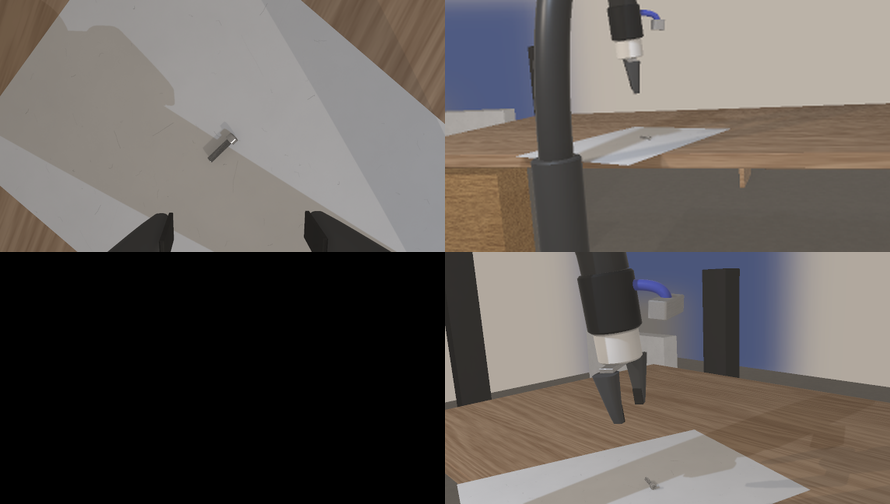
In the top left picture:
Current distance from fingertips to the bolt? 11.2 cm
